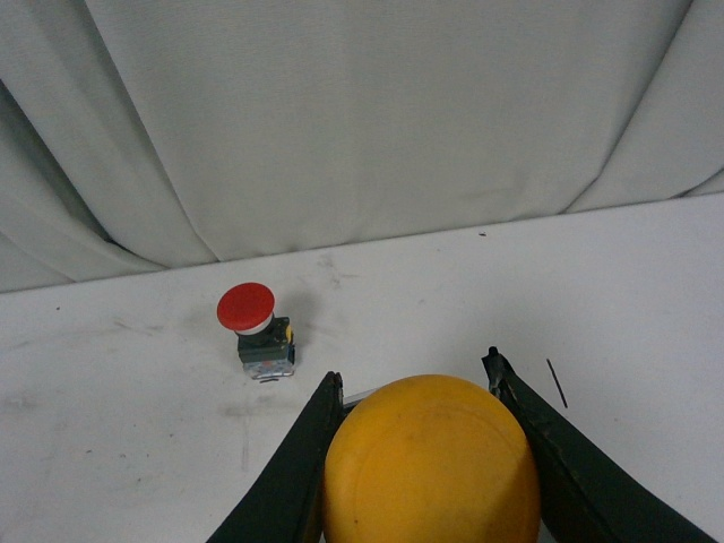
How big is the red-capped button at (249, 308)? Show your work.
Actual span ≈ 3.7 cm
Endpoints: (217, 308), (273, 308)
Span in the image = 273 − 217 = 56 px
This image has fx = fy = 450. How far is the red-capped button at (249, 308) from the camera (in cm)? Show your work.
Depth = focal length × actual span ÷ span in the image = 450 × 3.7 ÷ 56 = 29.7 cm
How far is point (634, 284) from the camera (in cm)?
36.7
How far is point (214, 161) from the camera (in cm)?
31.6
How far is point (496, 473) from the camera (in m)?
0.071
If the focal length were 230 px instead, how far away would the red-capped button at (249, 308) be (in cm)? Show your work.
Depth = focal length × actual span ÷ span in the image = 230 × 3.7 ÷ 56 = 15.2 cm
